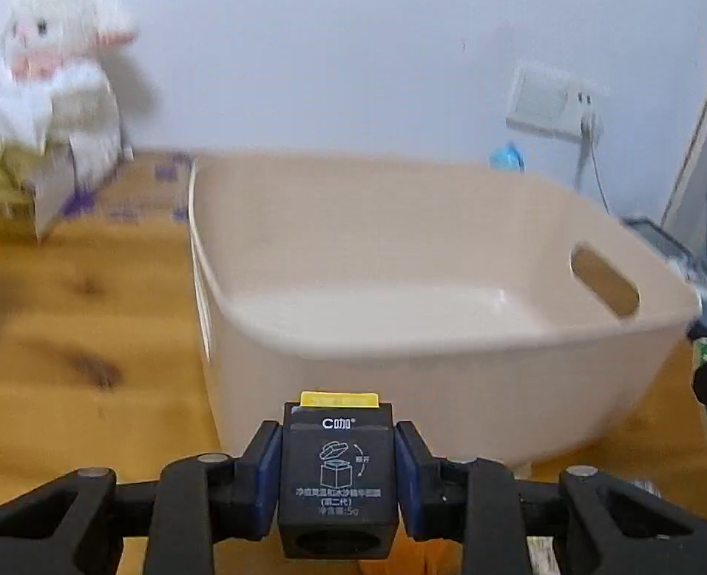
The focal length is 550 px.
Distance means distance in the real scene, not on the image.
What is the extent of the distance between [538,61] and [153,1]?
502 millimetres

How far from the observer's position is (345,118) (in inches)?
26.70

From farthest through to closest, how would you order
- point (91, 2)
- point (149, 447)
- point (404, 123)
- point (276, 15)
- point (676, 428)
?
point (404, 123)
point (276, 15)
point (91, 2)
point (676, 428)
point (149, 447)

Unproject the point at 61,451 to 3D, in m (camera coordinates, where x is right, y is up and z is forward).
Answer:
(-0.158, -0.089, 0.261)

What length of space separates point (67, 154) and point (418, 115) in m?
0.437

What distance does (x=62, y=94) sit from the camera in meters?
0.445

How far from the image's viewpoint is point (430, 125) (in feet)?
2.327

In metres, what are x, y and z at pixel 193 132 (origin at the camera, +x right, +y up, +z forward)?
(-0.197, 0.193, 0.643)

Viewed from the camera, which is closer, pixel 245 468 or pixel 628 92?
pixel 245 468

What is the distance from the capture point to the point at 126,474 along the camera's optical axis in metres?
0.260

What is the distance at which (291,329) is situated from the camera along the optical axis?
0.384m

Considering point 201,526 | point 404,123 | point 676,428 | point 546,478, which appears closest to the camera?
point 201,526

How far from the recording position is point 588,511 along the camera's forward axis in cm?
7.8

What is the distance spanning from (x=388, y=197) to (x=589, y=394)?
201mm

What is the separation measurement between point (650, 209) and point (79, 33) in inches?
35.98

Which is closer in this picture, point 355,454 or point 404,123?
point 355,454

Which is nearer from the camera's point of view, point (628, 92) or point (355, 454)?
point (355, 454)

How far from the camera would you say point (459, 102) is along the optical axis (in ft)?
2.291

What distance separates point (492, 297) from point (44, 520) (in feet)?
1.397

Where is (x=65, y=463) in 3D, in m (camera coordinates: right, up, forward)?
(-0.154, -0.094, 0.256)

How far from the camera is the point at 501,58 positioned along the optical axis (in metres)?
0.674

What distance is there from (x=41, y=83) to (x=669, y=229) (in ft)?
3.247

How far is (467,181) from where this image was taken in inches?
16.35
